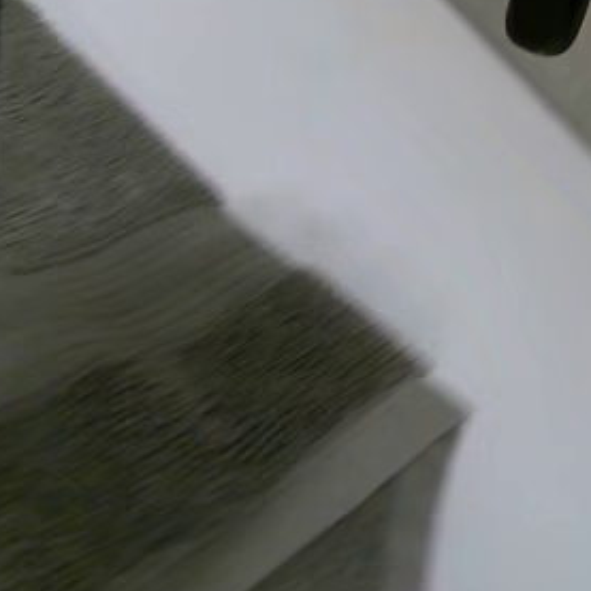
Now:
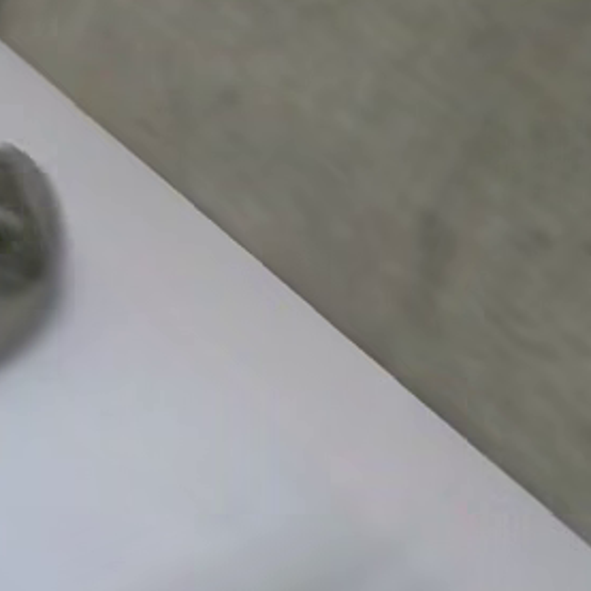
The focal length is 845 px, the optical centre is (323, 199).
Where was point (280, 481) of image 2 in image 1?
[335, 58]
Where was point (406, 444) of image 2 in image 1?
[445, 51]
